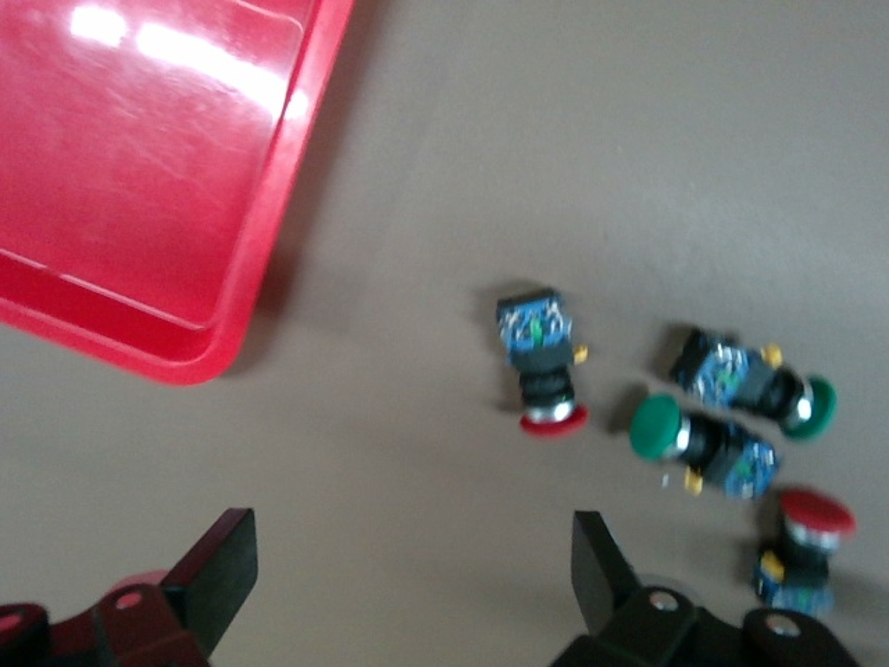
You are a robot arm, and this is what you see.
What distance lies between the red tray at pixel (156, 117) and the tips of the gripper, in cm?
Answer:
The red tray at pixel (156, 117) is 25.1 centimeters away.
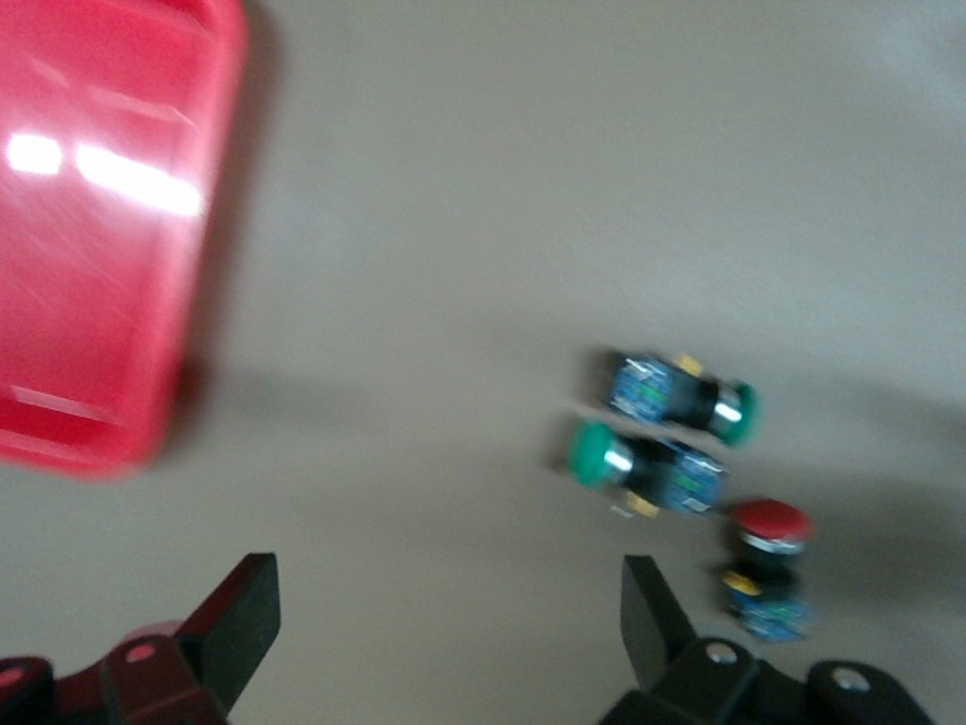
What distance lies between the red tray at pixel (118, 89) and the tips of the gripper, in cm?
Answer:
The red tray at pixel (118, 89) is 30.2 centimeters away.
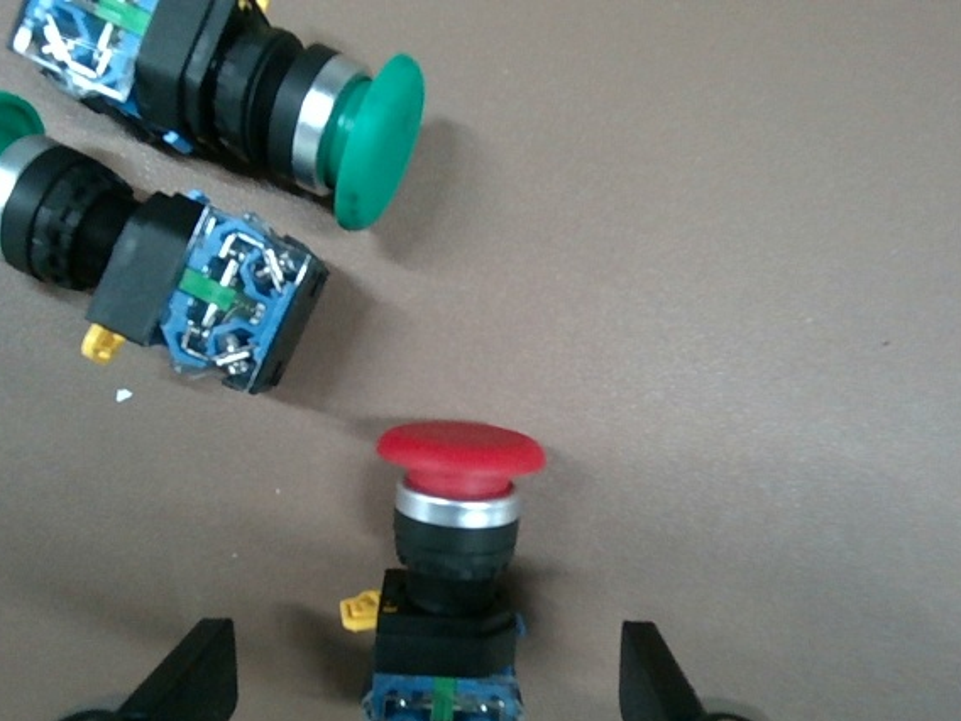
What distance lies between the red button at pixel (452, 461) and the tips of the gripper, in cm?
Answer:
The red button at pixel (452, 461) is 5.8 centimeters away.
